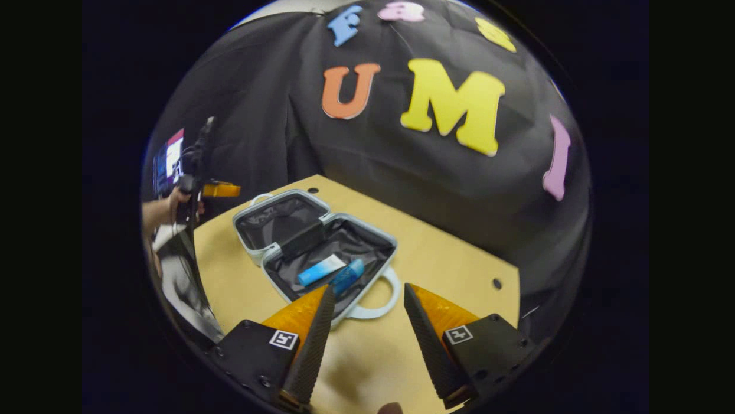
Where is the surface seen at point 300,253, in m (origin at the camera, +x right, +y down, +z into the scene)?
(-0.159, 0.123, 0.431)

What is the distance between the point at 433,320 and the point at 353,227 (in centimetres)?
42.4

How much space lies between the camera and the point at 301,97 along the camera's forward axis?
66.6cm

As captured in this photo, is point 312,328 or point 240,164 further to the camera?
point 240,164

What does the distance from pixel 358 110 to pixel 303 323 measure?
77.2 centimetres

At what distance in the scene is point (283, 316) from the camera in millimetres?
86

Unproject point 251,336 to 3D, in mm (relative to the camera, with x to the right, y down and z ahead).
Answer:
(-53, 65, 56)

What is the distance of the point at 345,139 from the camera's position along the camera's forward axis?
746 mm

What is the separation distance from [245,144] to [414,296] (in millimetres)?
1042

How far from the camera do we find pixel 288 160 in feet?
2.764

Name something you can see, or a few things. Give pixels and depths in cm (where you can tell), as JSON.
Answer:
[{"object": "bottle", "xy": [348, 278]}, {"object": "tube", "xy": [321, 270]}, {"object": "white handle", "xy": [375, 312], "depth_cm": 32.5}, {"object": "lit screen", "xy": [169, 160]}, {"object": "table", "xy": [460, 267]}]

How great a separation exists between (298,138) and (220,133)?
20.45 inches

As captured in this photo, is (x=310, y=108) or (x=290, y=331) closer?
(x=290, y=331)

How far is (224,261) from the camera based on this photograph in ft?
1.279

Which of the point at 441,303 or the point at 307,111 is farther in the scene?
the point at 307,111

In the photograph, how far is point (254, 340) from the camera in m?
0.054

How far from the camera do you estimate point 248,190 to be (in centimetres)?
95.3

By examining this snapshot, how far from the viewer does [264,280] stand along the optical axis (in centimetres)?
37.4
